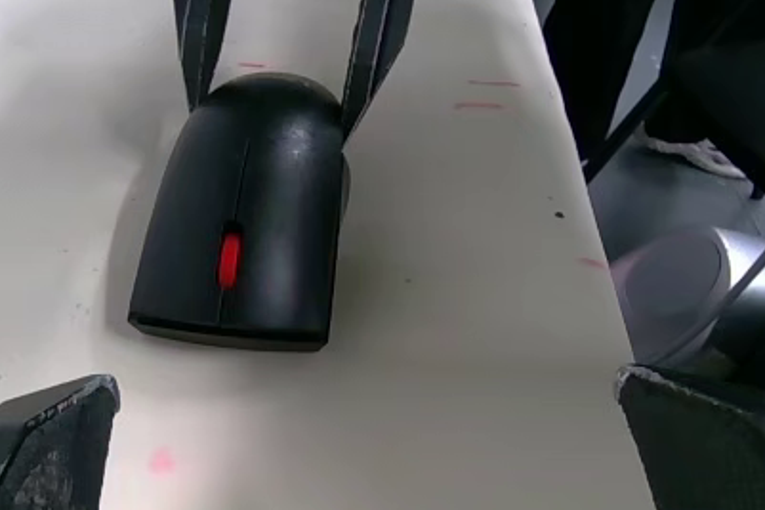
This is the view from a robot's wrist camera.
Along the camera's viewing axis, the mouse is 21.7 centimetres out.
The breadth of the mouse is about 5.8 centimetres.
